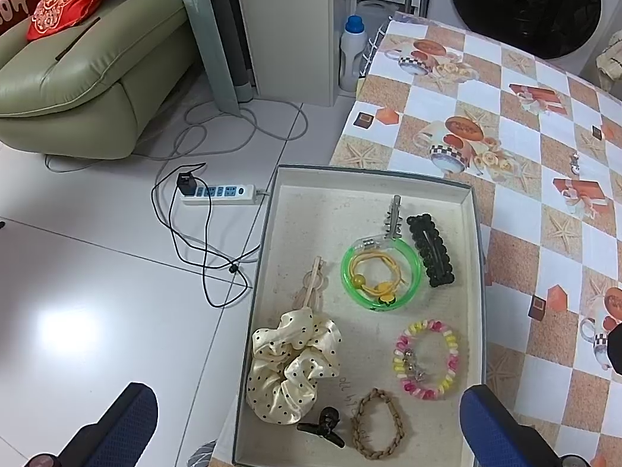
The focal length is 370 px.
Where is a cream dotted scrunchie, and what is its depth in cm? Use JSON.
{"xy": [293, 369], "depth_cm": 29.1}
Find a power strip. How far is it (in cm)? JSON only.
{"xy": [218, 193], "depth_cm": 101.4}
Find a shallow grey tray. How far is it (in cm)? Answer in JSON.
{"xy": [287, 184], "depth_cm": 38.4}
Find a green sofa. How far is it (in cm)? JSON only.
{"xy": [79, 53], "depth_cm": 61.3}
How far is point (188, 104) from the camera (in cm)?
117.2
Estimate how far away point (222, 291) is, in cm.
94.8
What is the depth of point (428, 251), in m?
0.349
